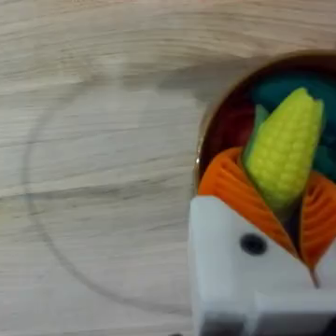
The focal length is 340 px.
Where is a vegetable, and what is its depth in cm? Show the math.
Pixel: (286, 144)
Endpoints: (250, 138), (312, 160)
Apparent size = √((312 − 250)² + (160 − 138)²) = 66 px
True size ≈ 3.3 cm
Depth = focal length × true size ÷ apparent size = 340 × 3.3 ÷ 66 = 17.0 cm
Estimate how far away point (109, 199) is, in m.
0.314
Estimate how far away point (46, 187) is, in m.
0.320
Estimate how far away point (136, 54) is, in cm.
31.2
